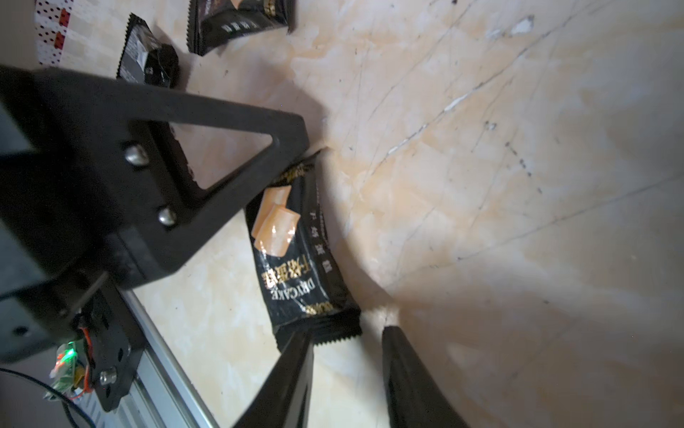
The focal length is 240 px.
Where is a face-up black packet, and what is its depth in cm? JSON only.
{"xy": [307, 296], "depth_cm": 10.6}
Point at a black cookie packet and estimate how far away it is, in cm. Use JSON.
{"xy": [219, 23], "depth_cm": 14.7}
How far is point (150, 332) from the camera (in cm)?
19.0
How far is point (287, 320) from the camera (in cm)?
11.2
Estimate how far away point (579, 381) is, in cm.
7.9
